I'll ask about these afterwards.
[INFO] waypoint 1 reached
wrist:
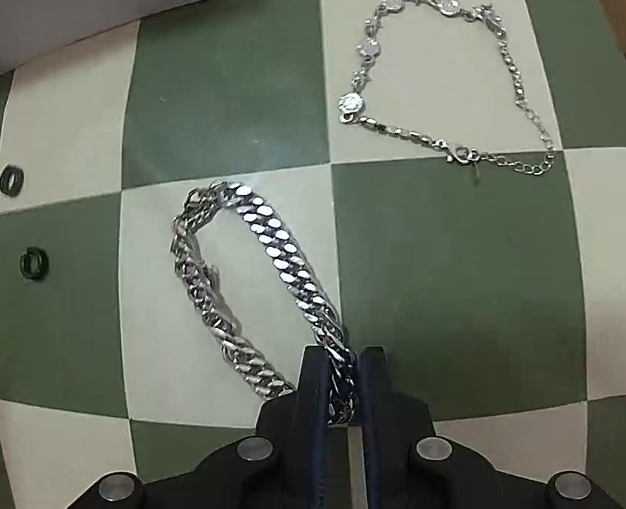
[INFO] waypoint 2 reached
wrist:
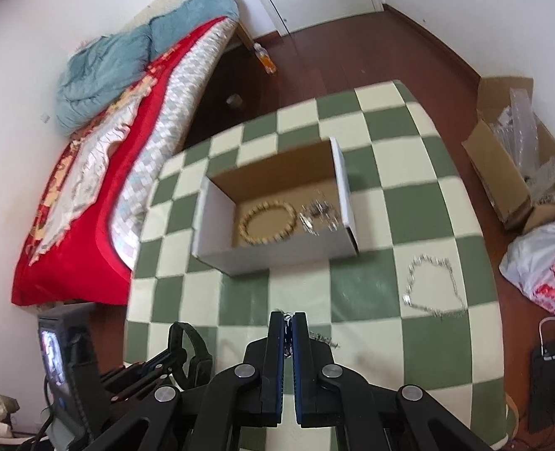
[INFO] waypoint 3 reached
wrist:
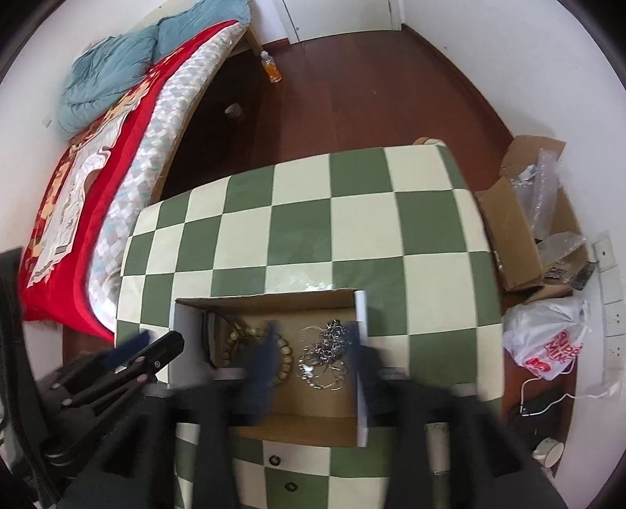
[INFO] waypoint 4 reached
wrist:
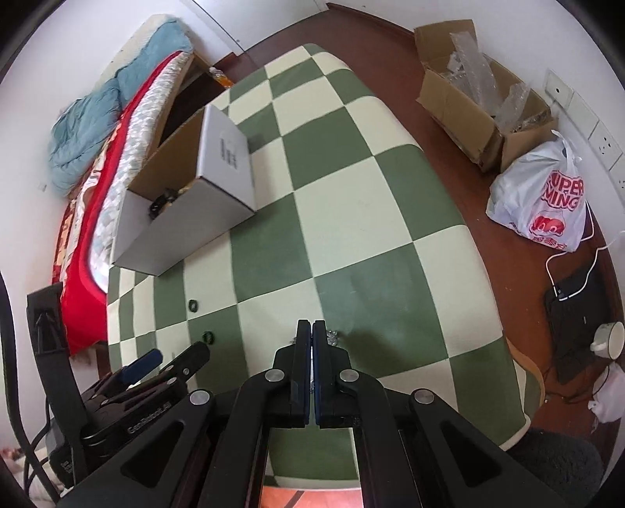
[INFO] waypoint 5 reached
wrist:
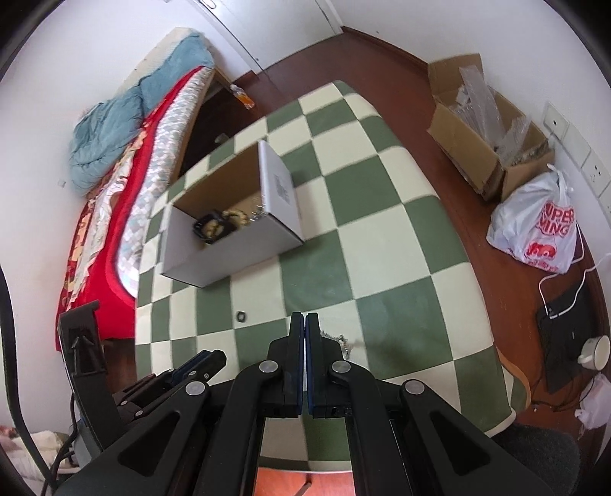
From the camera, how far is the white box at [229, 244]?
0.241m.
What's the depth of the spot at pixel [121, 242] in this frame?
0.515m.
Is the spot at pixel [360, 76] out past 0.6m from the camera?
Yes.
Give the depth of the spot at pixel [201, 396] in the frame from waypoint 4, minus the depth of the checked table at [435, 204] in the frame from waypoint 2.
-0.204m.
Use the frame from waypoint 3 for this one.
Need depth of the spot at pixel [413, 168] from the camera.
0.268m.
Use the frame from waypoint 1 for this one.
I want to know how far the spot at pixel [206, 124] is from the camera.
0.150m.
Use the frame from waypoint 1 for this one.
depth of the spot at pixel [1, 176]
0.164m.
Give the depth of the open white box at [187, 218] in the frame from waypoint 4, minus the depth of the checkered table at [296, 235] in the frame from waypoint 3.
-0.085m.
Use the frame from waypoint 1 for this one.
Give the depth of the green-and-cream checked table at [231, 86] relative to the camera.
0.150m.
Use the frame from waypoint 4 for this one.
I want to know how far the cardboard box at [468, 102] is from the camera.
0.381m.
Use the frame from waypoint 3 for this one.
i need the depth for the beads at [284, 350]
0.236m.
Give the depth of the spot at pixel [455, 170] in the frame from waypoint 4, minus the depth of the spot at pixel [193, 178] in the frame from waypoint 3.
-0.468m.
